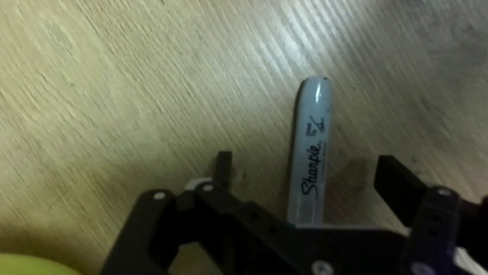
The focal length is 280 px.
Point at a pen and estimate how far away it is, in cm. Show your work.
Pixel: (311, 152)
Edges: (292, 149), (327, 152)
Size in the image = √((327 - 292)² + (152 - 149)²) = 35 px
Actual size ≈ 2.0 cm
Distance from the camera = focal length · actual size / size in the image = 280 · 2.0 / 35 = 16.0 cm
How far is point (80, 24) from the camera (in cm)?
16.6
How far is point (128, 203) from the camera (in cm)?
17.5
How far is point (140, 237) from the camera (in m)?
0.087
